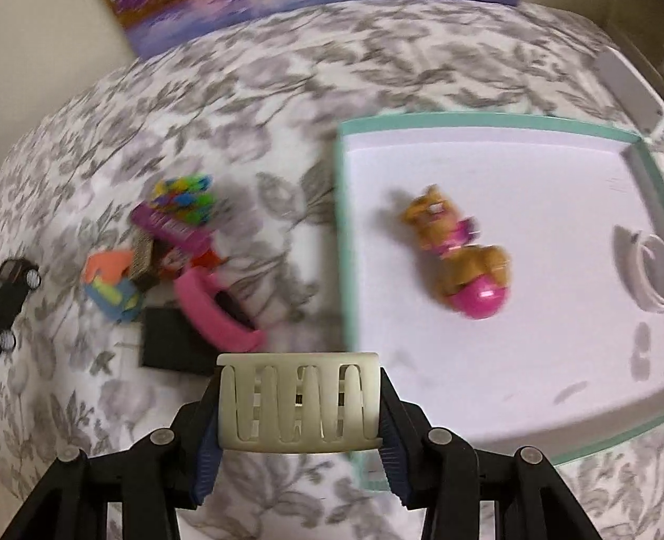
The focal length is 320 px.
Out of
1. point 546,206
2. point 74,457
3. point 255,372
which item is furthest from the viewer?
point 546,206

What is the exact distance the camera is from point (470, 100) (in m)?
0.23

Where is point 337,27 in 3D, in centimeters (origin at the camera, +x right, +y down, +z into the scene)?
(1.5, -28.3, 30.0)

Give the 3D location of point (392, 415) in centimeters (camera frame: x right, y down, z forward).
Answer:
(1.8, 4.2, 8.6)

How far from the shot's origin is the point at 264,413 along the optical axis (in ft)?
0.29

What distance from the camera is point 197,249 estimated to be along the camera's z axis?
19.5cm

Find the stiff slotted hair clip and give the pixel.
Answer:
(299,402)

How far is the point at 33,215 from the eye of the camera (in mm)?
306

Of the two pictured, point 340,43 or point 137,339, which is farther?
point 340,43

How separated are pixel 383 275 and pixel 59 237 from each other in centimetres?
34.8

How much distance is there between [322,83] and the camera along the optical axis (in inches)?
10.45

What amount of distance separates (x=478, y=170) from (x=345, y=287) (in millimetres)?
135

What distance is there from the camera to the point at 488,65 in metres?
0.25

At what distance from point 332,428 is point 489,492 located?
0.05 m

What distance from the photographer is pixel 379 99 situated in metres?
0.25

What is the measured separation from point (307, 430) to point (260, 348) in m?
0.12

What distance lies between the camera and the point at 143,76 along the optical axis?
35.0 cm

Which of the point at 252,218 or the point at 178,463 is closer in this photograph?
the point at 178,463
